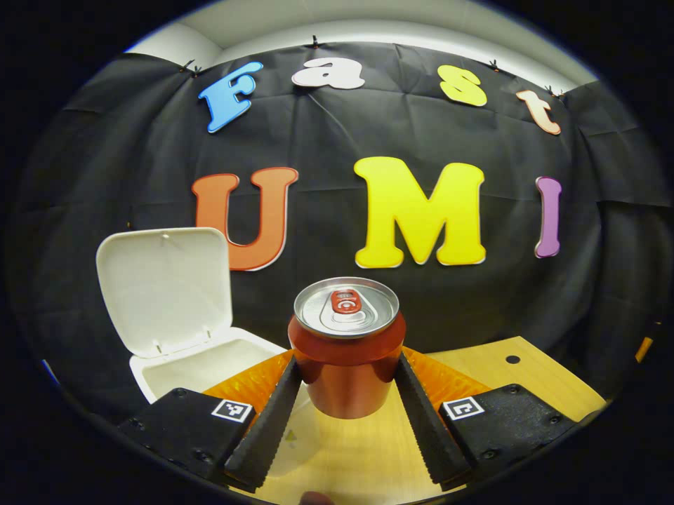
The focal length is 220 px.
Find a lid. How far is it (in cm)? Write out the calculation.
Pixel: (345, 306)
Edge pixels: (294, 307), (398, 307)
Apparent size = 398 - 294 = 104 px
Real size ~ 5.1 cm
Depth = focal length * real size / apparent size = 220 * 5.1 / 104 = 10.8 cm
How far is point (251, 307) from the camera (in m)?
0.53
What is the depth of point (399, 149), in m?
0.49
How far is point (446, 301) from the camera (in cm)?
52.1
